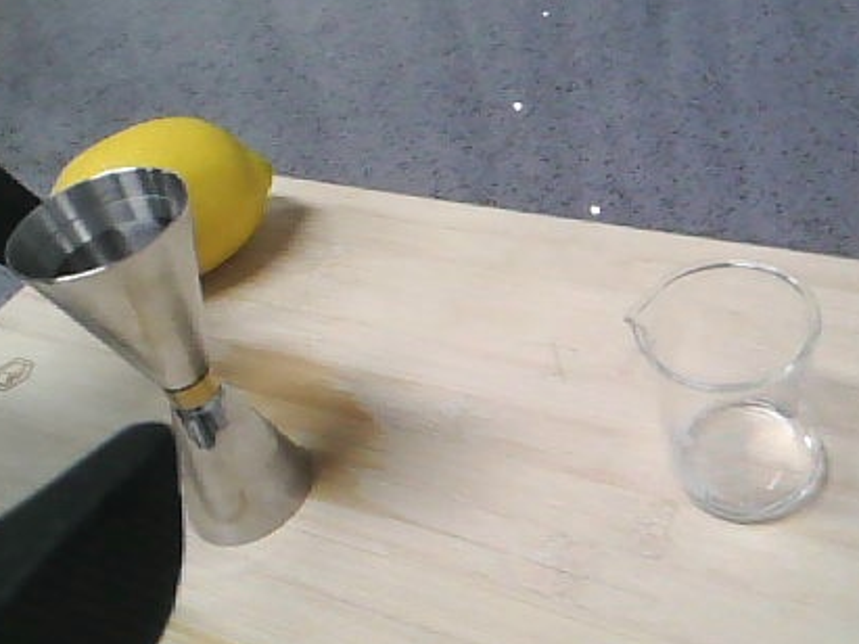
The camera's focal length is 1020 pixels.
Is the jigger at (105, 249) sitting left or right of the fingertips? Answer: left
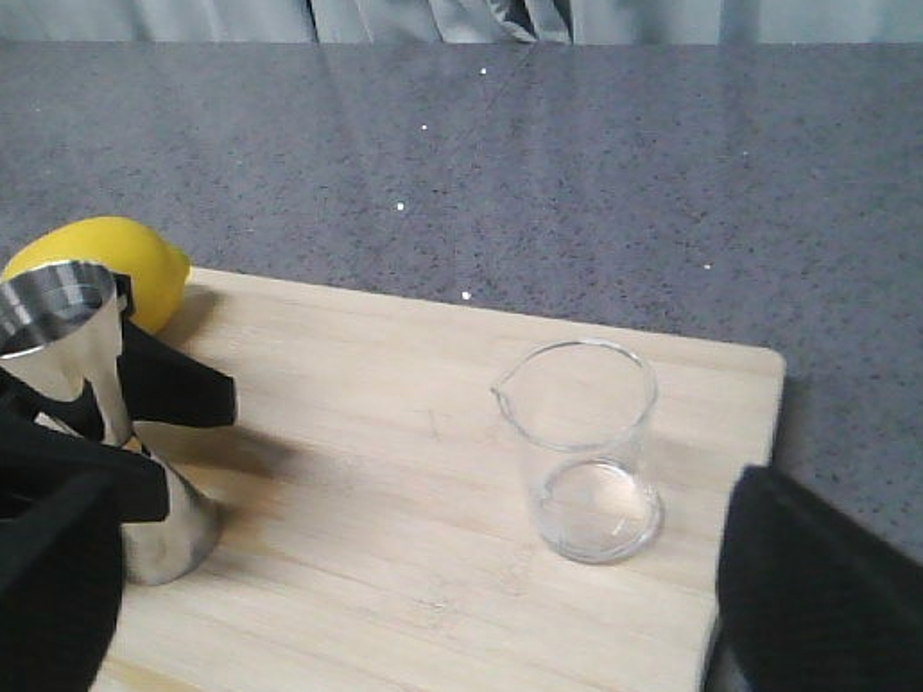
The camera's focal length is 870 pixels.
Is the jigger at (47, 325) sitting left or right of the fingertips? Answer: left
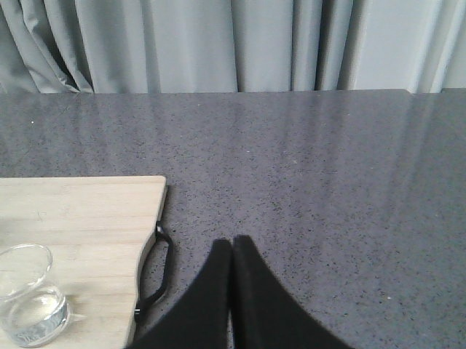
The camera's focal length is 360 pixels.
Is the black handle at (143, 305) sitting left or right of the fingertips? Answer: left
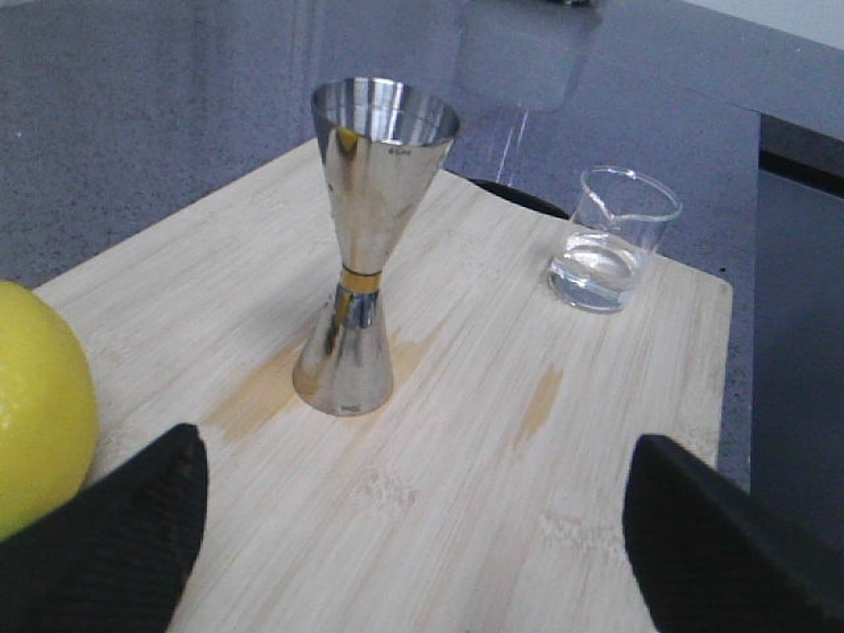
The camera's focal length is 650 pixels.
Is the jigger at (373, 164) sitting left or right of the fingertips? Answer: left
